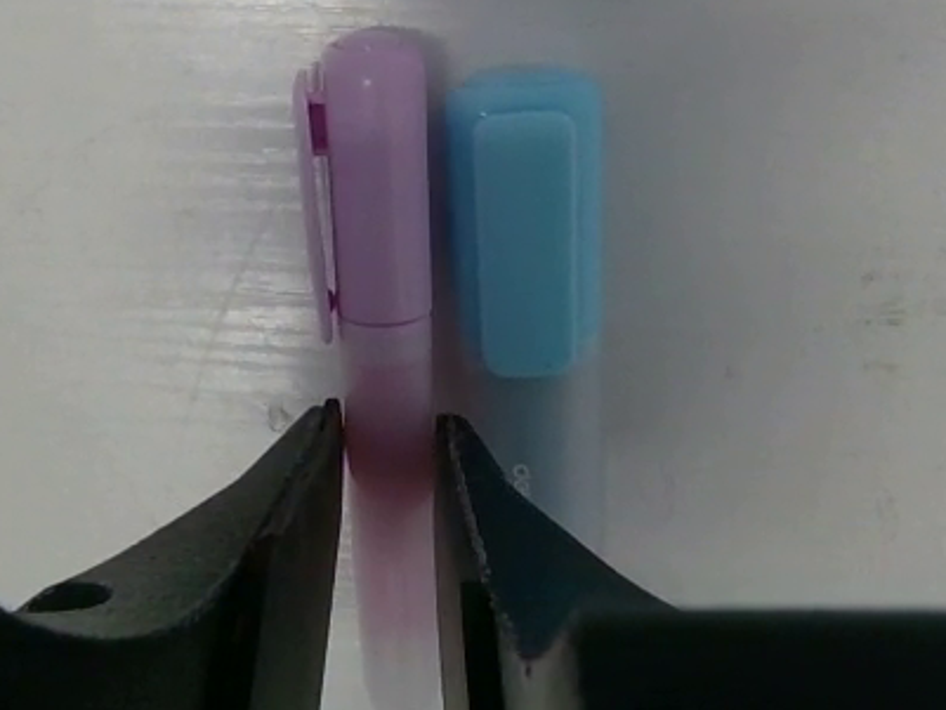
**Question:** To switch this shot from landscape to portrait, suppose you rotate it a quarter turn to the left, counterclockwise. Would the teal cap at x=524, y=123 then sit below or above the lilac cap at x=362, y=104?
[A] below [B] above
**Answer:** B

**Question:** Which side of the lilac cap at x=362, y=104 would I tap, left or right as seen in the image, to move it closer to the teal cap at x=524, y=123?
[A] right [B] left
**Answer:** B

